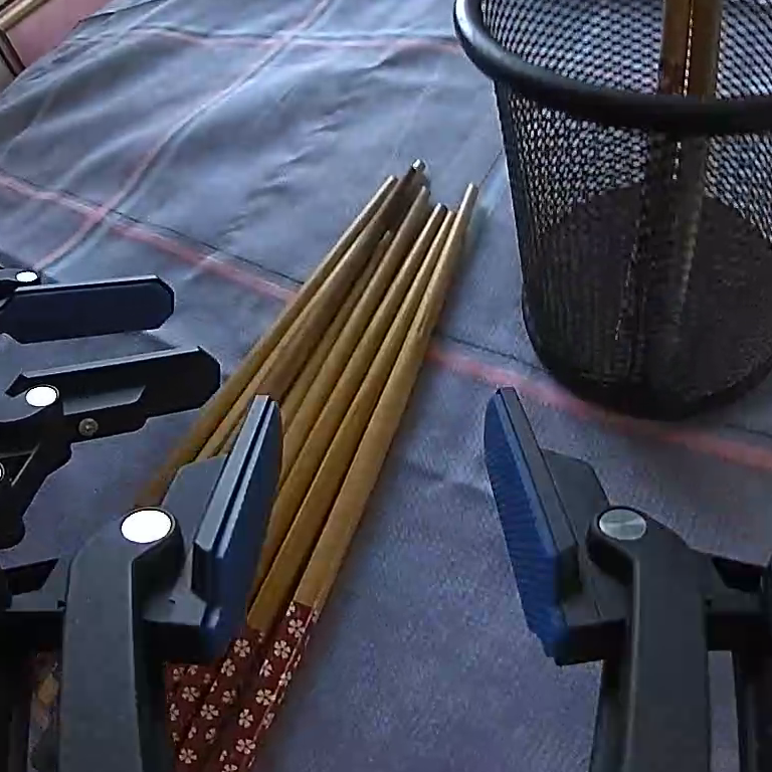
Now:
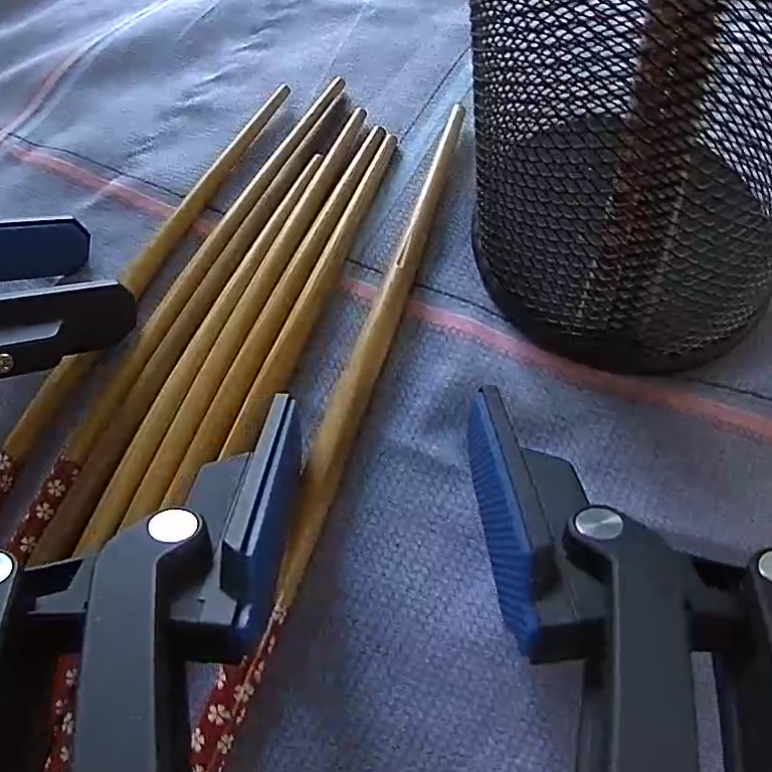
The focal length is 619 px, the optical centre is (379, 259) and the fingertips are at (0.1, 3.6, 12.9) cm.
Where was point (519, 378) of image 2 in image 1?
[558, 426]
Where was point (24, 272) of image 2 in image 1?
[113, 327]
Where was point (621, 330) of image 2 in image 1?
[642, 381]
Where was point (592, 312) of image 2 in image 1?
[616, 367]
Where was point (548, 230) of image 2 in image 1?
[576, 299]
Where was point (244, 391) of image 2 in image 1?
[325, 444]
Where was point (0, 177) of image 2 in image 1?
[104, 251]
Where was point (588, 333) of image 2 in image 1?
[614, 384]
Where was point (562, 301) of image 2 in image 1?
[591, 358]
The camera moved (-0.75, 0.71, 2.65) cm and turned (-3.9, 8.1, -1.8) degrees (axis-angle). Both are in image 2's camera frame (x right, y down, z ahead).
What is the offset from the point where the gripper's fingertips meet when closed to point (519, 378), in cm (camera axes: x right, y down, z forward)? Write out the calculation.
Same point in image 1: (558, 426)
Lens distortion: too large to triangulate
Estimated depth ≈ 13.1 cm
Right of the camera = (x - centre x) * depth / focal length = (519 - 379) * 13.1 / 619 = 3.0 cm
Down from the camera = (y - centre y) * depth / focal length = (378 - 259) * 13.1 / 619 = 2.5 cm
Offset = (right, down, depth) - fingertips = (3.0, 2.5, 13.1) - (0.1, 3.6, 12.9) = (2.9, -1.1, 0.2) cm
Between the fingers? maybe
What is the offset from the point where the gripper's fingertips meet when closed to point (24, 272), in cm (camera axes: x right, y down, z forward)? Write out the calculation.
Same point in image 1: (113, 327)
Lens distortion: too large to triangulate
Estimated depth ≈ 15.7 cm
Right of the camera ≈ -10.2 cm
Down from the camera ≈ 0.4 cm
Offset = (right, down, depth) - fingertips = (-10.2, 0.4, 15.7) - (0.1, 3.6, 12.9) = (-10.3, -3.2, 2.8) cm
Between the fingers? no
